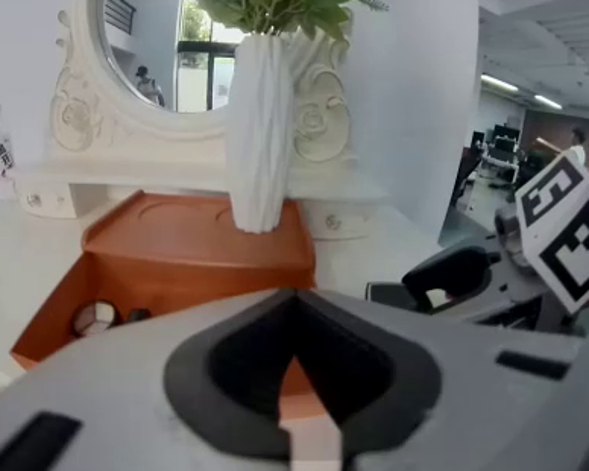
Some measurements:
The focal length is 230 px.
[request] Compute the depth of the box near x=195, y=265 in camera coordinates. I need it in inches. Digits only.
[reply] 8.4
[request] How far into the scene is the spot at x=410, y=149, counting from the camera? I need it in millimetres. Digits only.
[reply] 488
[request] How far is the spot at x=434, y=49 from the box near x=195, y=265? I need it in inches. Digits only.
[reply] 25.0
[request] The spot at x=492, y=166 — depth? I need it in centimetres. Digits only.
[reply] 363.2
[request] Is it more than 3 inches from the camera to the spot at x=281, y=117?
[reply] yes
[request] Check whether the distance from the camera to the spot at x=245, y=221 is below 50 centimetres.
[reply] yes
